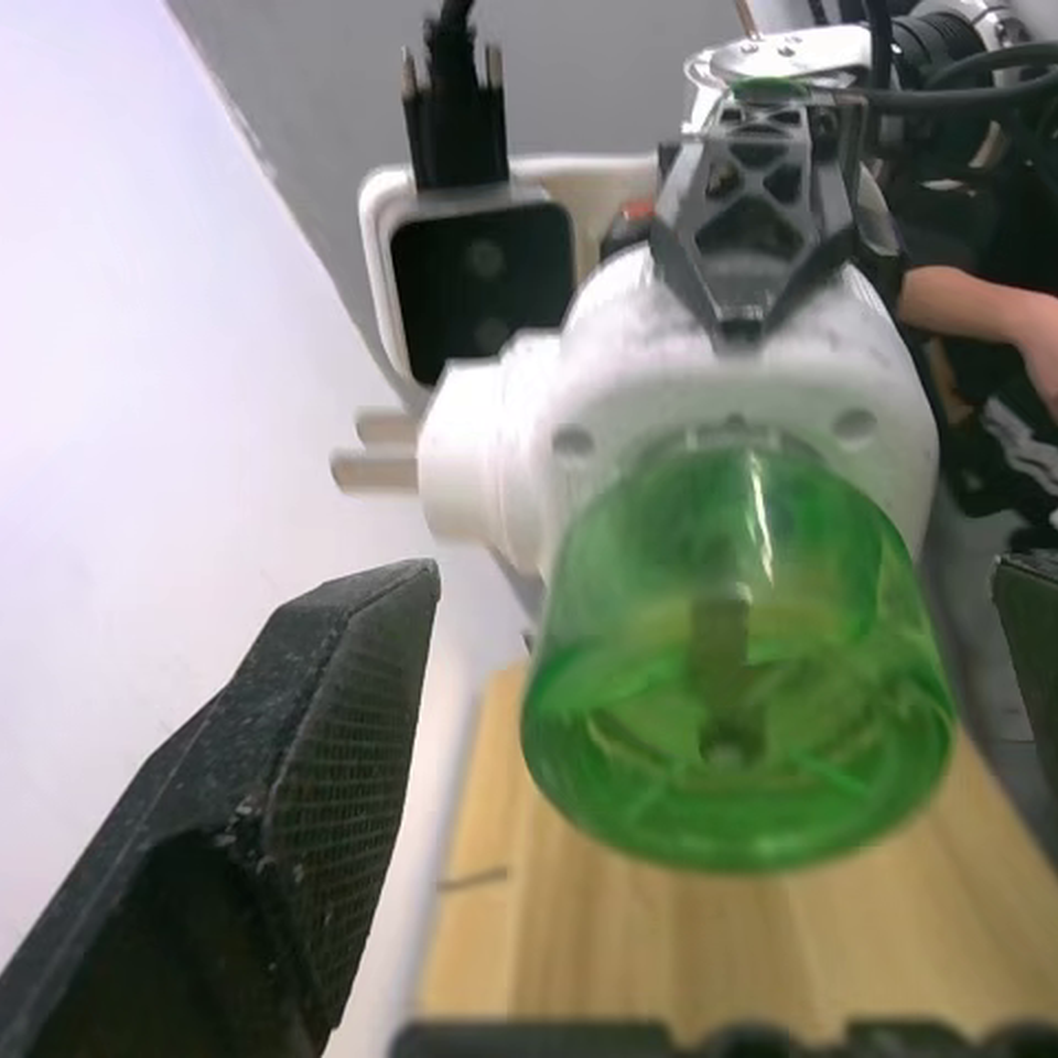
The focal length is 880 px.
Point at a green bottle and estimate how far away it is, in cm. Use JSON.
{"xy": [739, 704], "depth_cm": 9.3}
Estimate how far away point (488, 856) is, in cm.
47.7
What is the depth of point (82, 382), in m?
0.39
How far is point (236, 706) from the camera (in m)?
0.07
